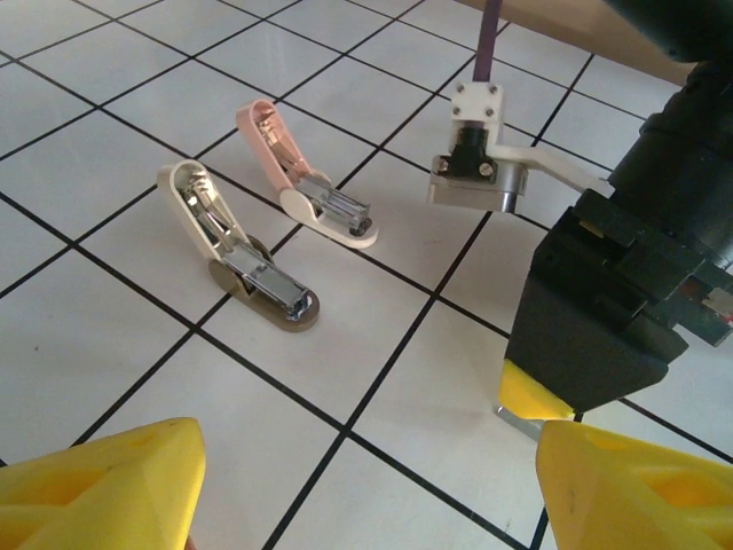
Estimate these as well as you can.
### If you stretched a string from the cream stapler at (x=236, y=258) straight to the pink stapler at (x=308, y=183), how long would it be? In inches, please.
2.8 inches

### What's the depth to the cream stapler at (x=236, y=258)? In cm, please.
25.1 centimeters

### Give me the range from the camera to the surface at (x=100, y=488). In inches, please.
2.5 inches

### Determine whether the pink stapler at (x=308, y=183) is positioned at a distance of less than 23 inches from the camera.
Yep

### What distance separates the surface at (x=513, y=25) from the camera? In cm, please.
51.2 centimeters

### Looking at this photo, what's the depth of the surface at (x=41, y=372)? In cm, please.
22.7 centimeters

